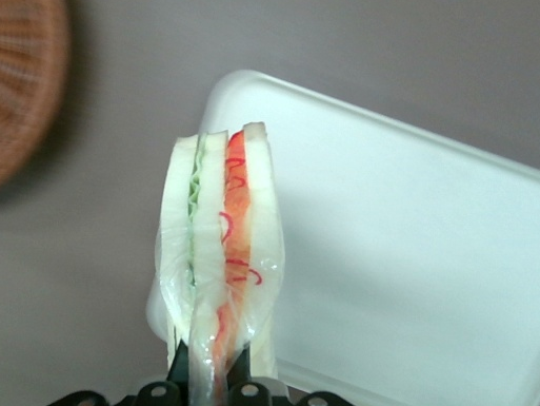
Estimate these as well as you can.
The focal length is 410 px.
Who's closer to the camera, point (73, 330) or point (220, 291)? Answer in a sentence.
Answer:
Point (220, 291) is closest.
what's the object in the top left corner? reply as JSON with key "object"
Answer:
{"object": "brown wicker basket"}
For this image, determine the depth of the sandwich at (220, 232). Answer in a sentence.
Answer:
The depth is 5.7 inches.
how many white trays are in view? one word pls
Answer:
One
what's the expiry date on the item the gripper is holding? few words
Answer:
Can't tell from the photo
